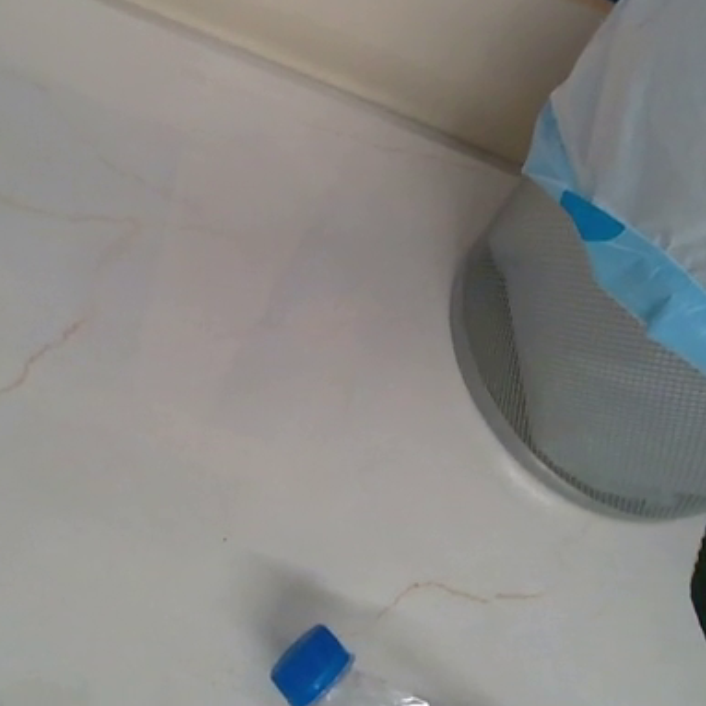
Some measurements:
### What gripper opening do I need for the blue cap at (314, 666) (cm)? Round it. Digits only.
3

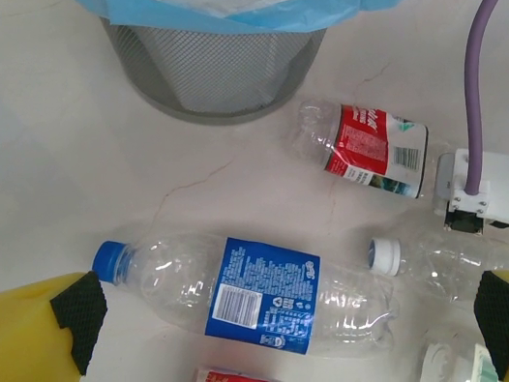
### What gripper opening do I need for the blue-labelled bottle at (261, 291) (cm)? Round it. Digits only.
7

